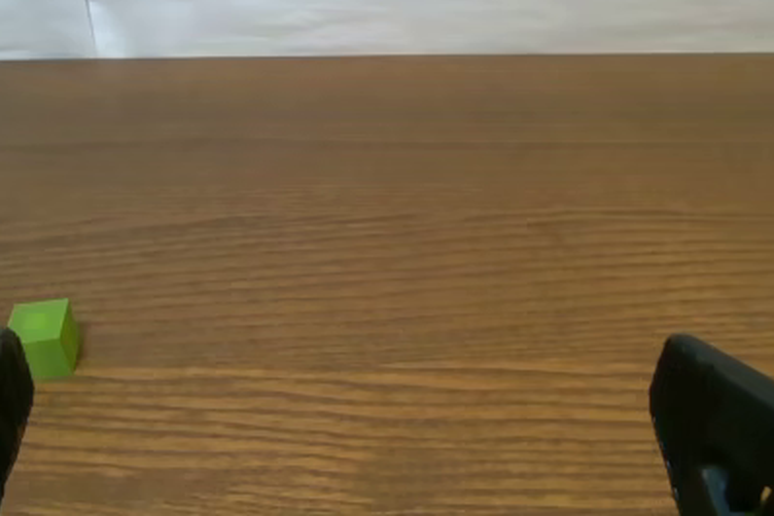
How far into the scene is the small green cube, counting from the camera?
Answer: In camera coordinates, the small green cube has a depth of 299 mm.
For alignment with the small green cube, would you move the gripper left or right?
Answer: Measured against the claw, the small green cube lies left.
